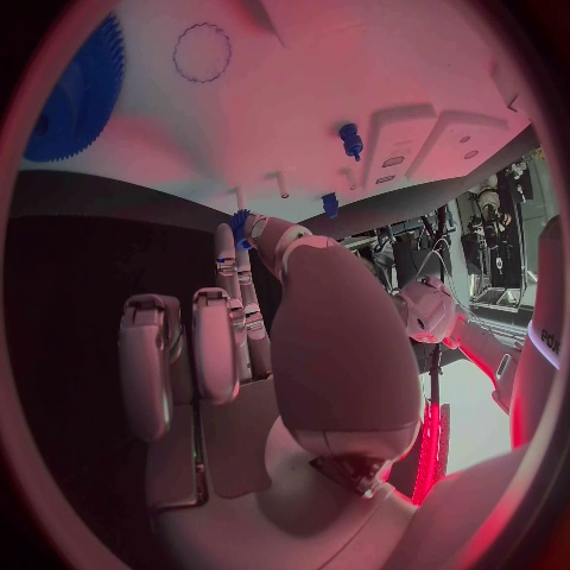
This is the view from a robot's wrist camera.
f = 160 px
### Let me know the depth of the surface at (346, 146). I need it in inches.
3.8 inches

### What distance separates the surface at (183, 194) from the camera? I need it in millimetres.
118 millimetres

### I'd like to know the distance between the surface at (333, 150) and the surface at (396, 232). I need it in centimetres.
133.8 centimetres

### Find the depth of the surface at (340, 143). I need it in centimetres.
10.8 centimetres

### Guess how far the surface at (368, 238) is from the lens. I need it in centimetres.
143.4 centimetres

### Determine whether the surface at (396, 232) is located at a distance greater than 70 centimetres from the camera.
yes

